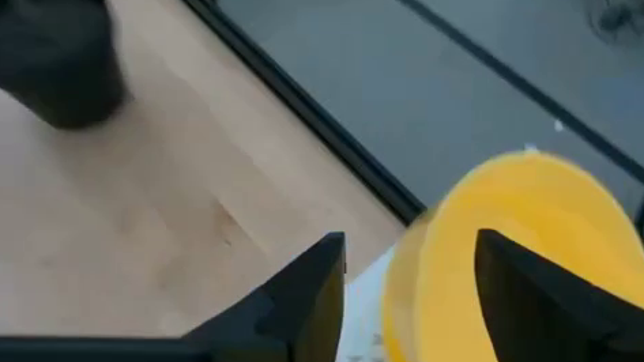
### Please report the distance between the fingertips and the yellow bowl near (x=527, y=196). [metres] Format: JSON
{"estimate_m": 0.113}

